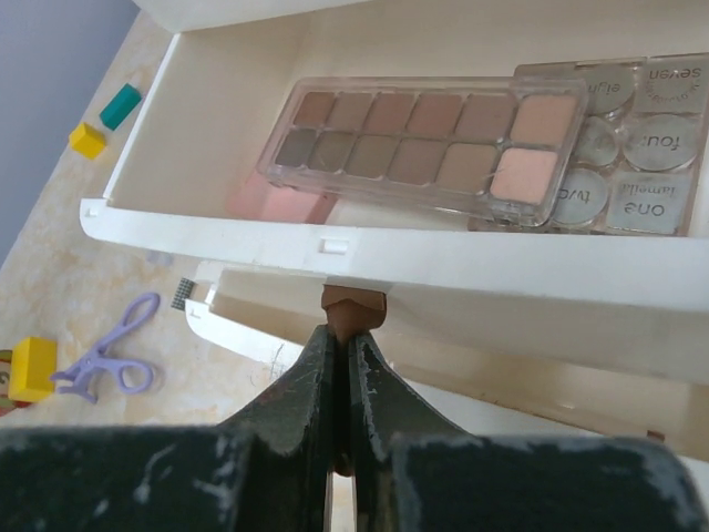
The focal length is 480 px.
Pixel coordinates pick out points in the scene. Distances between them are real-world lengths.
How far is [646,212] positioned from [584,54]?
0.070 m

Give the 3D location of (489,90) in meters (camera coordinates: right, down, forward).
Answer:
(0.052, -0.068, 0.184)

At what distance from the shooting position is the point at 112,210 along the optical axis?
0.183m

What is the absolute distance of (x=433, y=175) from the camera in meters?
0.182

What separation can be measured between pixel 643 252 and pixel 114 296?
1.416 ft

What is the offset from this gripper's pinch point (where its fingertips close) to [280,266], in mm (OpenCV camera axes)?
(-17, -21, -21)

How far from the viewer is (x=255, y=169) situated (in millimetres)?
235

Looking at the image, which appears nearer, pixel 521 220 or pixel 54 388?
pixel 521 220

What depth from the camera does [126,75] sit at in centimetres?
57.0

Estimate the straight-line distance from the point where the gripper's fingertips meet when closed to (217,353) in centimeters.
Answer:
21.7

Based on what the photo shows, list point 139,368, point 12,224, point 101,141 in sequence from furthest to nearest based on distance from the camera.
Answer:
point 12,224 > point 101,141 > point 139,368

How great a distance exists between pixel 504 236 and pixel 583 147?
0.085 m

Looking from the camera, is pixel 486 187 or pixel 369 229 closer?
pixel 369 229

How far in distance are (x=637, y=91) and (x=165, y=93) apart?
185mm

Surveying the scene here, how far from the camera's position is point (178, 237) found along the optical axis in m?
0.153

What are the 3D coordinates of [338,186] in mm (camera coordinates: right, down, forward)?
(-7, -33, 203)

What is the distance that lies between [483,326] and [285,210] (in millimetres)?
118

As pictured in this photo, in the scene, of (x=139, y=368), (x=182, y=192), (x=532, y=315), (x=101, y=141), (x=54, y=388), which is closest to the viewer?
(x=532, y=315)

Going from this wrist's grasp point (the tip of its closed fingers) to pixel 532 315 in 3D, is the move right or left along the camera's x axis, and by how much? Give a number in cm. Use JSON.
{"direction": "right", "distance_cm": 4.3}

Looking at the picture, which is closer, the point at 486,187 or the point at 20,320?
the point at 486,187

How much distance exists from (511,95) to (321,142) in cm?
8.2

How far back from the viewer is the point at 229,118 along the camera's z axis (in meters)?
0.231

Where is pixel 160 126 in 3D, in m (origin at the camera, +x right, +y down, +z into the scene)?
(-0.084, -0.060, 0.207)

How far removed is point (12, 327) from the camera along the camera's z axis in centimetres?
49.2

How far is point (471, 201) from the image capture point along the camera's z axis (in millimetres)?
171

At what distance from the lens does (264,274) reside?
0.145 m

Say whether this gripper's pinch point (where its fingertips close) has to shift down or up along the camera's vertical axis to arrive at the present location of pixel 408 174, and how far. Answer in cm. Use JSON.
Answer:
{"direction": "up", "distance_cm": 5.7}
